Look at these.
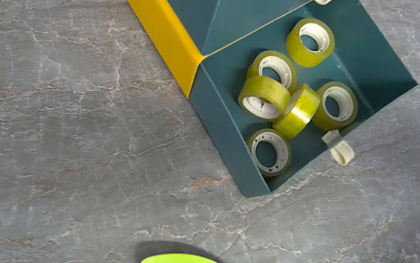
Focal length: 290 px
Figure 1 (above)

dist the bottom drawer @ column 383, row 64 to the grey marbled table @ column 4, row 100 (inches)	14.2
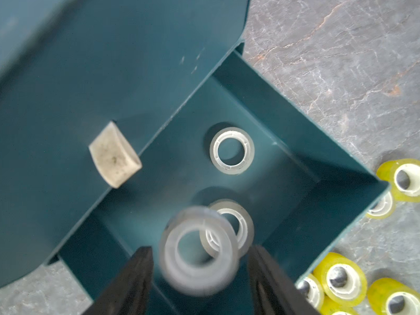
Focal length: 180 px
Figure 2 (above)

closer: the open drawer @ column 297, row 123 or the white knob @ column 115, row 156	white knob
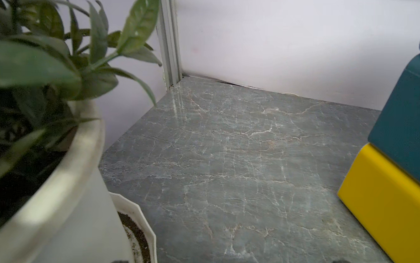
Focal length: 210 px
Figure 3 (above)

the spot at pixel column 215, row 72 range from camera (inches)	18.9
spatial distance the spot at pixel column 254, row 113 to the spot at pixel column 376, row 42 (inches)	9.1
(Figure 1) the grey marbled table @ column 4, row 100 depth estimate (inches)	10.1
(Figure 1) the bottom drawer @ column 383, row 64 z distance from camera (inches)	11.9
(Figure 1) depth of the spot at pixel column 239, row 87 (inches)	12.1
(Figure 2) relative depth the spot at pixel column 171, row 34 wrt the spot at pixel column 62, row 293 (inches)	-7.1
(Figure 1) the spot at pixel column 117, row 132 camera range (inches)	10.6
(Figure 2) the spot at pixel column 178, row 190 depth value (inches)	7.0
